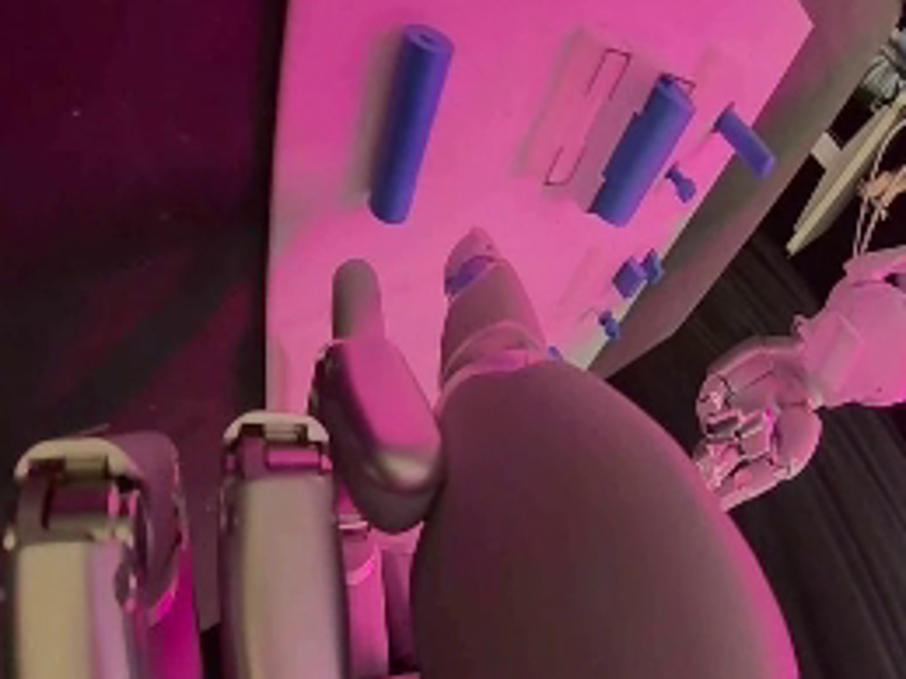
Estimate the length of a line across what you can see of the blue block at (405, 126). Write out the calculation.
Actual size ~ 4.9 cm
Edges: (383, 217), (430, 31)
Size in the image = sqrt((430 - 383)**2 + (217 - 31)**2) = 192 px
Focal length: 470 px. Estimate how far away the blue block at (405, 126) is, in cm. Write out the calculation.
Distance from the camera = focal length * actual size / size in the image = 470 * 4.9 / 192 = 12.0 cm
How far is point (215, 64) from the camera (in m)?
0.096
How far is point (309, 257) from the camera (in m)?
0.158
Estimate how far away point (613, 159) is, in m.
0.201
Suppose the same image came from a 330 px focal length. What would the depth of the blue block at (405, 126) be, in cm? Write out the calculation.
Distance from the camera = focal length * actual size / size in the image = 330 * 4.9 / 192 = 8.4 cm
